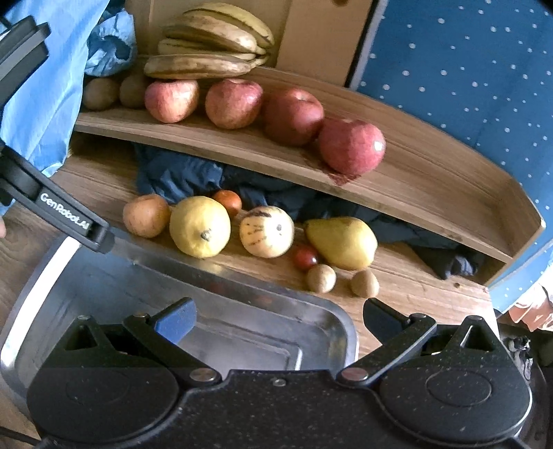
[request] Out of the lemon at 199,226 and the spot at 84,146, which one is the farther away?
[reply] the spot at 84,146
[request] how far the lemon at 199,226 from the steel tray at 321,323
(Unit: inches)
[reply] 5.2 in
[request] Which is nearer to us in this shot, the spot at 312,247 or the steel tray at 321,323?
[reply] the steel tray at 321,323
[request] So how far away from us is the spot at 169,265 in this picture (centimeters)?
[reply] 21.5 cm
